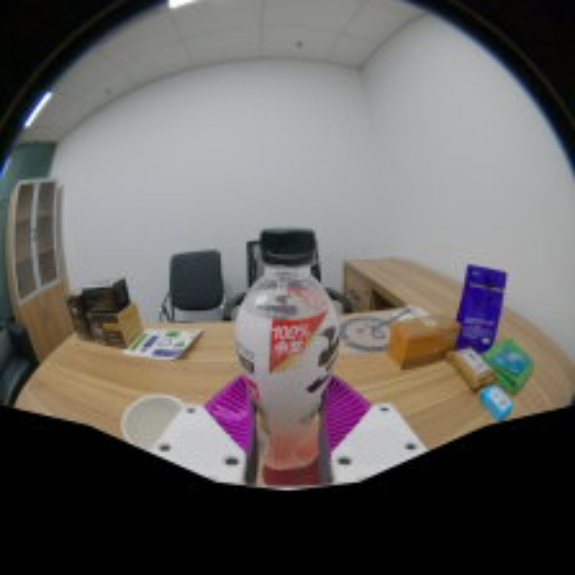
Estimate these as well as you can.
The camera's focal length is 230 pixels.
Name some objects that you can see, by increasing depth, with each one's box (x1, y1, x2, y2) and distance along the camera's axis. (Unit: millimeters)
1. white cup: [121, 395, 185, 449], 199 mm
2. brown cardboard box: [388, 313, 459, 370], 355 mm
3. black box: [82, 277, 131, 313], 410 mm
4. brown cardboard box: [87, 303, 144, 349], 431 mm
5. black office chair: [223, 241, 352, 321], 1273 mm
6. black office chair: [159, 249, 226, 323], 1373 mm

